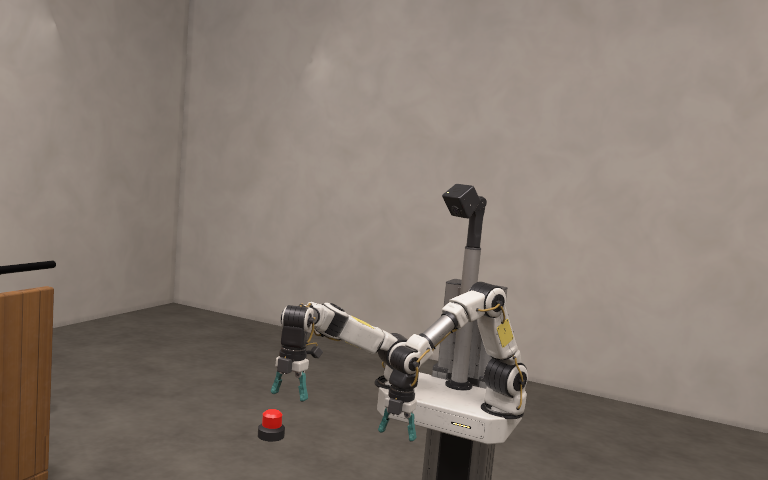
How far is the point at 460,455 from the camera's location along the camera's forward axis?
7.286 feet

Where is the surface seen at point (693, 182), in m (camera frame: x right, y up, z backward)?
(2.126, 0.395, -4.530)

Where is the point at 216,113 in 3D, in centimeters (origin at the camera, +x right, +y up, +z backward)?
(-158.1, 119.4, -622.2)

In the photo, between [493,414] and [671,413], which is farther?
[671,413]

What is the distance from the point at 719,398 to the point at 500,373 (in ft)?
11.029

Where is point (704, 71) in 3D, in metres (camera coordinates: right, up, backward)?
(2.166, 1.139, -4.456)

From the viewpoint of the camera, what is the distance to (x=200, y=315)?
6.195 meters

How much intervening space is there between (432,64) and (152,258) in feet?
10.476

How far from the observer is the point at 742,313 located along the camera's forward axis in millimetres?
4456

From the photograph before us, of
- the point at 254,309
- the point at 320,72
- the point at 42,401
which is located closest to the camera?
the point at 42,401

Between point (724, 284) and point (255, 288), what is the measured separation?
3.902 metres

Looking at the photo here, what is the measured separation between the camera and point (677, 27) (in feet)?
14.788

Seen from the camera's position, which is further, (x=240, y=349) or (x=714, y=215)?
(x=240, y=349)

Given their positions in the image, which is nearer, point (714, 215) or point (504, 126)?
point (714, 215)

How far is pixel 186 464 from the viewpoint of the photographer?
328.2 centimetres

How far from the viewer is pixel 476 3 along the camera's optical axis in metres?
5.090

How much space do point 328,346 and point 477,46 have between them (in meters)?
2.714

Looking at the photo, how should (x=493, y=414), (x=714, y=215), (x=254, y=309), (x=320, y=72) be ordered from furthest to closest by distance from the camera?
1. (x=254, y=309)
2. (x=320, y=72)
3. (x=714, y=215)
4. (x=493, y=414)

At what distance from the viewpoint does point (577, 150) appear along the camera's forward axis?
4.843 m

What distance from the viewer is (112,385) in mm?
4242

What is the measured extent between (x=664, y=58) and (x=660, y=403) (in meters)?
2.429

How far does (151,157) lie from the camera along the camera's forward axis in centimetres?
609.4

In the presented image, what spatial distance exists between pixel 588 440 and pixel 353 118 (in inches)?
123.65
